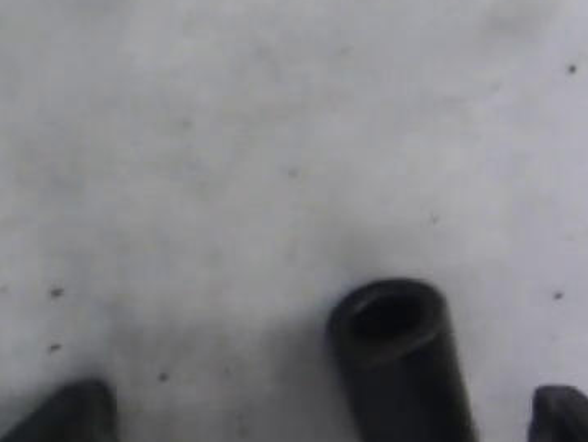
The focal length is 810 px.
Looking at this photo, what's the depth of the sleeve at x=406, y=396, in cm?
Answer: 12.0
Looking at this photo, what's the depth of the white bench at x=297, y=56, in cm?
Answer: 10.4
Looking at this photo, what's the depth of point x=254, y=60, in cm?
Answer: 10.3
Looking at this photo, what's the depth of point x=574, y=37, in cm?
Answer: 11.3
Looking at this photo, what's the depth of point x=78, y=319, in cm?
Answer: 11.3
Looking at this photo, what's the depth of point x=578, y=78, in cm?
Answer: 11.6
